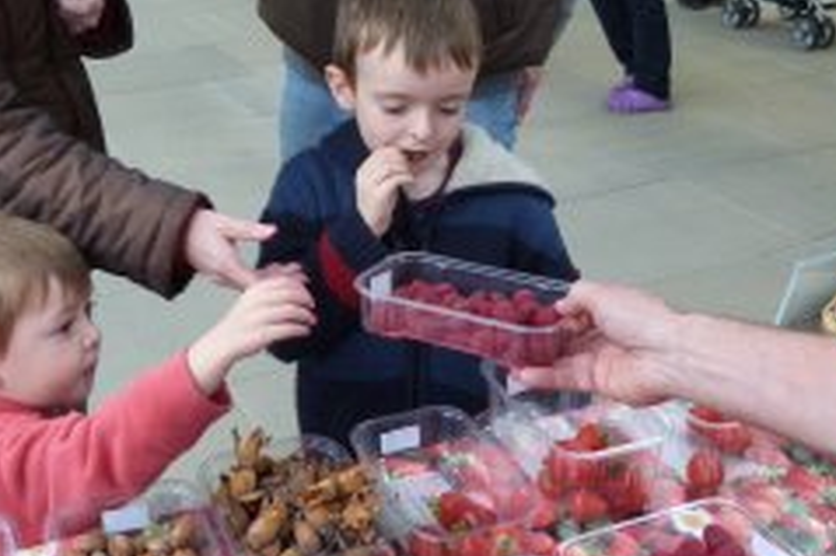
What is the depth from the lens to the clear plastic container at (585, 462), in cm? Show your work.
Edge pixels: (494, 435), (678, 480)
Physical size across the view ≈ 22.9 cm
Apparent size = √((678 − 494)² + (480 − 435)²) = 189 px
Focal length ≈ 1200 px
Distance from the camera = focal length × physical size ÷ apparent size = 1200 × 22.9 ÷ 189 = 145.4 cm
